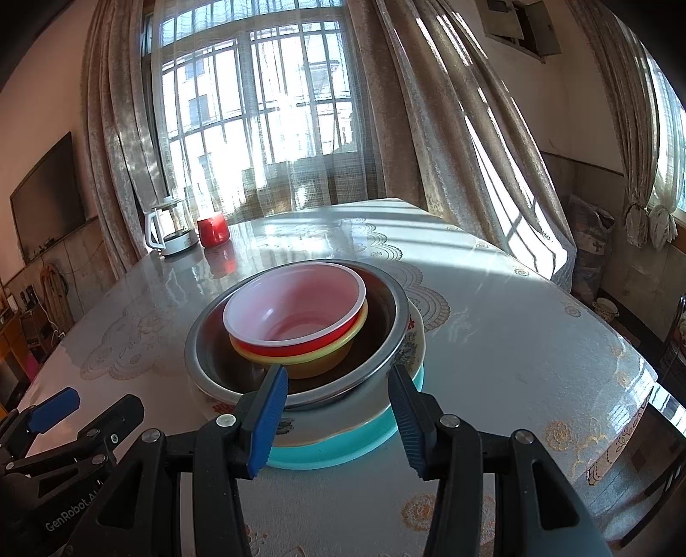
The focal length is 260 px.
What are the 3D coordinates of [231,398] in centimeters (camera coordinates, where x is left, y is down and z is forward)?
(6.1, 5.7, 13.6)

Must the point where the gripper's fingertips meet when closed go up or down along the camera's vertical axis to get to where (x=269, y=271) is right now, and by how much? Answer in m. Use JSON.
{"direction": "up", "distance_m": 0.064}

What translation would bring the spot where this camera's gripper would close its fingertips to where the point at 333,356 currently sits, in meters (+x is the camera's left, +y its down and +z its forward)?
(0.004, 0.004, 0.056)

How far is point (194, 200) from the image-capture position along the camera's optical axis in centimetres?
104.8

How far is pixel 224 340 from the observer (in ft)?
0.69

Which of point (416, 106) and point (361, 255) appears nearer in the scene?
point (361, 255)

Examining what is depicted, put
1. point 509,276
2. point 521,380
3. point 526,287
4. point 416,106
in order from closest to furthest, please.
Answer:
point 521,380
point 526,287
point 509,276
point 416,106

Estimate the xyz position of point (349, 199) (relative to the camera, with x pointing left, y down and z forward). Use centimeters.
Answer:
(-5.5, -46.1, 116.2)

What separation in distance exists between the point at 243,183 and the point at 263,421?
1264mm

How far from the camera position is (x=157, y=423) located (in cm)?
19.4

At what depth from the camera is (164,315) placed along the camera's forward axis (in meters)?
0.38

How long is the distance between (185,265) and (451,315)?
23.60 inches

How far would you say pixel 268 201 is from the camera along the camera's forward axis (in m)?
1.14

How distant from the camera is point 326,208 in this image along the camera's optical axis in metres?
0.88

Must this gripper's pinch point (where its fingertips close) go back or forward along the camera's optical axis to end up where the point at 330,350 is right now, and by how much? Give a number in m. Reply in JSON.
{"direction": "forward", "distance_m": 0.043}

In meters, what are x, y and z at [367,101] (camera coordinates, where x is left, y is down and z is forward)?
(-0.135, -0.881, 0.926)

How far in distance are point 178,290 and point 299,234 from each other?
12.74 inches

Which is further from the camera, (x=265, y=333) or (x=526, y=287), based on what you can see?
(x=526, y=287)

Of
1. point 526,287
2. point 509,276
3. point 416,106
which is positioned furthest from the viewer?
point 416,106

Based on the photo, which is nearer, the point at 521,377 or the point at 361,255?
the point at 521,377

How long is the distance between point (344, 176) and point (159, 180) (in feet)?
2.90

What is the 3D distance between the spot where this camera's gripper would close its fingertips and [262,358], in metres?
0.07

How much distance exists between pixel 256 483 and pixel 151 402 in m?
0.16

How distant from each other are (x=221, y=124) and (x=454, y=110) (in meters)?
1.06

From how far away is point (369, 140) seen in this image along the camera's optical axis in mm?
1029

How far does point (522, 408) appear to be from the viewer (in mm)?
167

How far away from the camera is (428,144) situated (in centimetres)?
82.0
